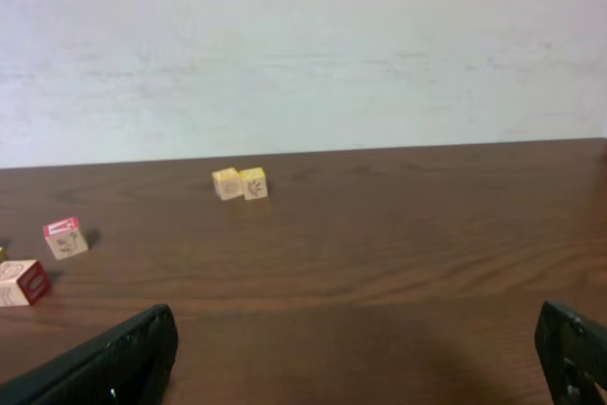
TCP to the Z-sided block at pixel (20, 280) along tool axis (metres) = 0.186
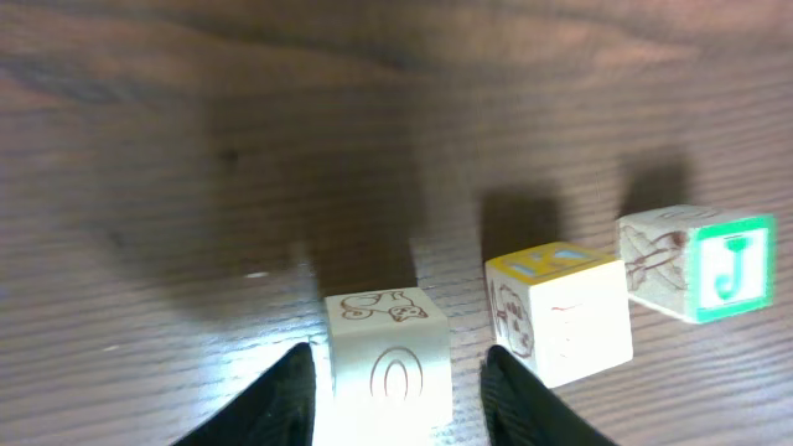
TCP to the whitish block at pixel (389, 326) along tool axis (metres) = 0.007
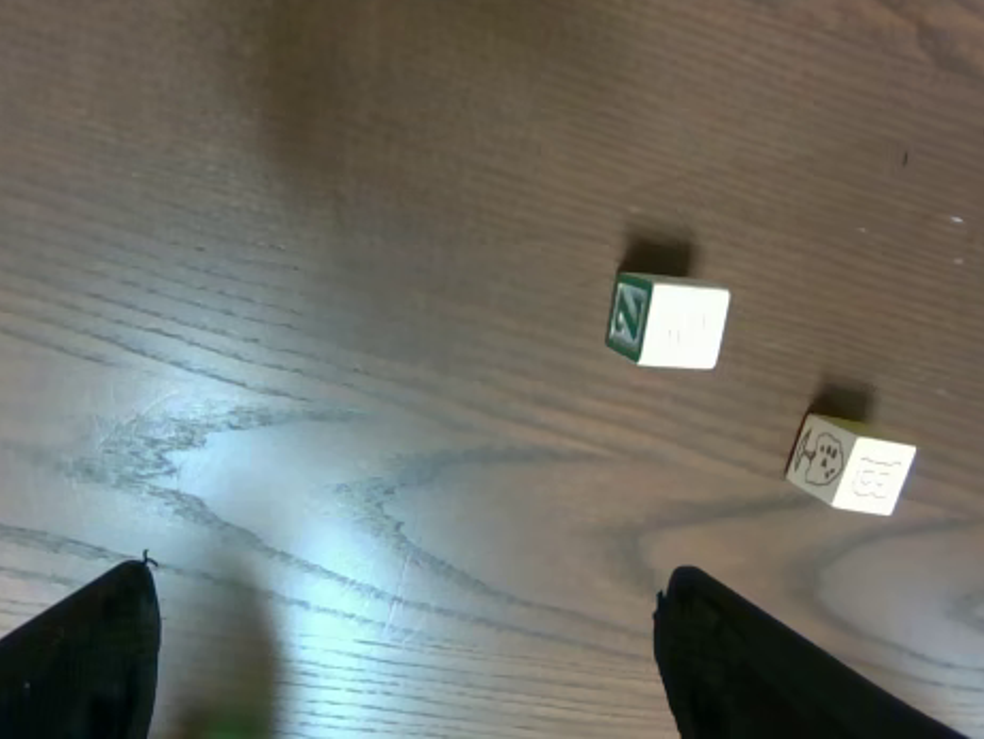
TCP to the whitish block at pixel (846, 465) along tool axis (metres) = 0.152
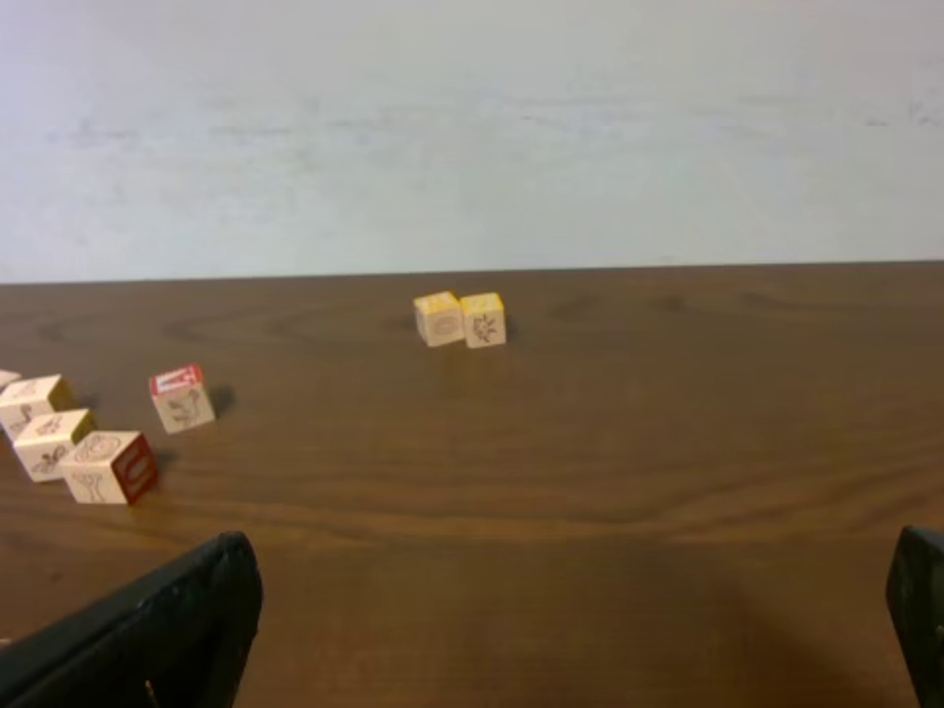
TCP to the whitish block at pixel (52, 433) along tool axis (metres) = 0.233
